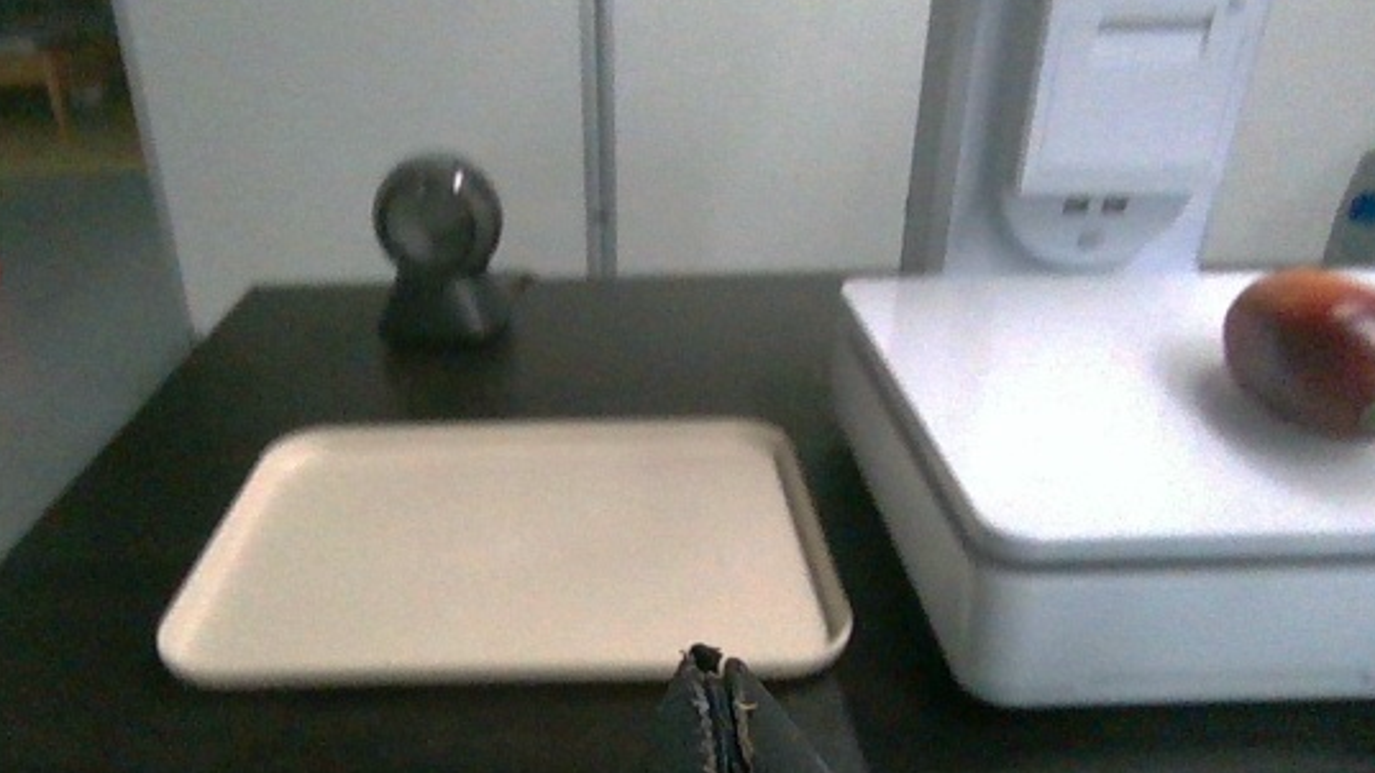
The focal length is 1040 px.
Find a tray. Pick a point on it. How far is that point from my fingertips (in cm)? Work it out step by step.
Where the fingertips would meet: at (708, 713), depth ≈ 10.0 cm
Tray: at (474, 551), depth ≈ 52.2 cm
Forward = object depth - fingertip depth = 52.2 - 10.0 = 42.2 cm
Right of the fingertips ≈ -8.1 cm
Down from the fingertips ≈ 1.4 cm
Total distance = sqrt(forward^2 + right^2 + down^2) = sqrt(42.2^2 + (-8.1)^2 + 1.4^2) = 43.0 cm
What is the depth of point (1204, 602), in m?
0.369
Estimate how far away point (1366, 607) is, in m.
0.369
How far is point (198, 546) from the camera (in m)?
0.534
